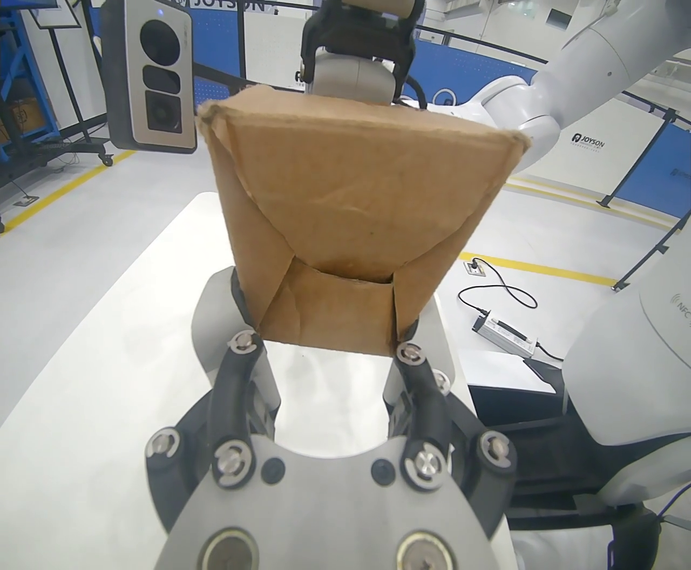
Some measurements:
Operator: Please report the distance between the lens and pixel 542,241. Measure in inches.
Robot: roughly 78.7 inches
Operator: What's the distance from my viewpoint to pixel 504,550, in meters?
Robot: roughly 0.257 meters
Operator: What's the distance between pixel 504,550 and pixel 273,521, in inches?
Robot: roughly 14.9 inches
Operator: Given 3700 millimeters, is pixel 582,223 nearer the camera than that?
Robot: yep
